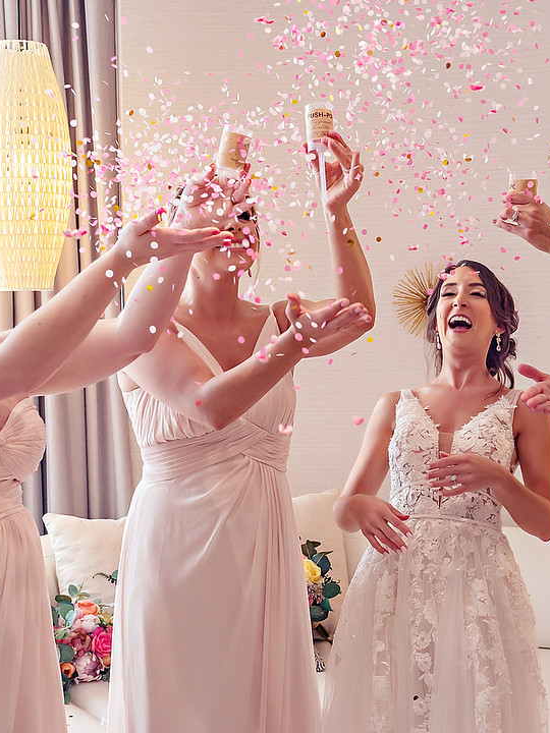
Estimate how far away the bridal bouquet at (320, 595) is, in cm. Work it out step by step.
Opposite edges: (316, 540), (329, 640)
Actual size ≈ 34.5 cm
Size in the image = √((329 - 316)² + (640 - 540)²) = 101 px
Focal length ≈ 900 px
Depth = focal length · actual size / size in the image = 900 · 34.5 / 101 = 307.4 cm
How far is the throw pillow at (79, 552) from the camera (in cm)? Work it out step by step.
Opposite edges: (104, 519), (104, 603)
Actual size ≈ 29.1 cm
Size in the image = 603 - 519 = 84 px
Depth = focal length · actual size / size in the image = 900 · 29.1 / 84 = 311.8 cm
